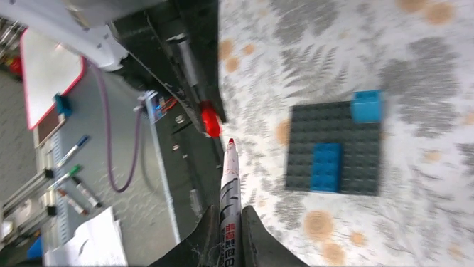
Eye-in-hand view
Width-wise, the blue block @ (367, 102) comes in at 0.036 m.
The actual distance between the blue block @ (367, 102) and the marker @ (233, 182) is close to 0.296 m.
